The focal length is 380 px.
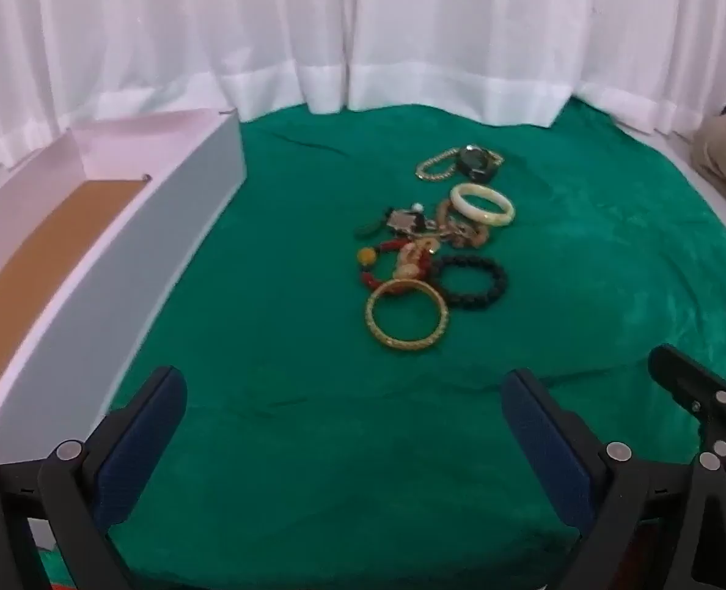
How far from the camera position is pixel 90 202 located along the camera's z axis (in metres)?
0.426

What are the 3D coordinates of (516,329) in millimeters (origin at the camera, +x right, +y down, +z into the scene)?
(131, 31, 304)

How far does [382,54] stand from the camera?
557mm

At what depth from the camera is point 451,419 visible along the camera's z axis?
0.819 feet

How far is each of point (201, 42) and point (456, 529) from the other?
76.1 cm

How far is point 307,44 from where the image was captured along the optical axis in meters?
0.529

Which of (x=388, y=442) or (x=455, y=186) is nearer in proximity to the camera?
(x=388, y=442)

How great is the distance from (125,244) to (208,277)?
103 mm

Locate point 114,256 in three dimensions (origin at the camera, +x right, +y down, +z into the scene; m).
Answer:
(-0.187, -0.026, 0.240)

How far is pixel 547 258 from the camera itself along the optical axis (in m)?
0.365

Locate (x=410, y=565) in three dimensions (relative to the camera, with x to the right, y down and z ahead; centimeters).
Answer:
(3.1, 16.4, 18.4)

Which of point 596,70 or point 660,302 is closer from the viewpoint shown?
point 660,302

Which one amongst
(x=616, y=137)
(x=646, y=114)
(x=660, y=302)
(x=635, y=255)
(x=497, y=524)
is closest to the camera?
(x=497, y=524)

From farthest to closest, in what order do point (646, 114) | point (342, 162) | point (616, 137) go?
point (646, 114) → point (616, 137) → point (342, 162)

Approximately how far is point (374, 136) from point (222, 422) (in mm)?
474

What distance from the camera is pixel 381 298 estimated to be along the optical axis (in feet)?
1.086

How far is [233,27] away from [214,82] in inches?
4.97

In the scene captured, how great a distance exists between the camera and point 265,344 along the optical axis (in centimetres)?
29.5

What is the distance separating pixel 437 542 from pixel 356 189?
387 millimetres

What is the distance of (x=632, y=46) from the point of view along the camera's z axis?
1.815ft

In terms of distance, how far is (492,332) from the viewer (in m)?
0.302

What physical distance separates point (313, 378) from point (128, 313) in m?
0.159
